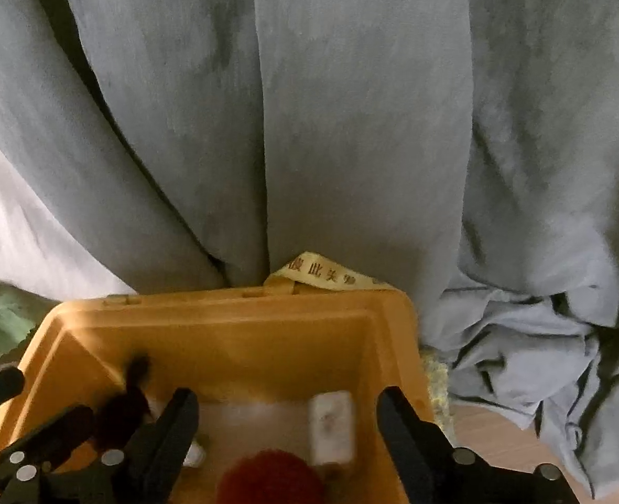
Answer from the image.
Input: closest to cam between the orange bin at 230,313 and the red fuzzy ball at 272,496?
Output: the red fuzzy ball
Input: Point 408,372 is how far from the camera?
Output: 0.165 meters
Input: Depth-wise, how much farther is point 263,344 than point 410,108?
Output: 0.104 meters
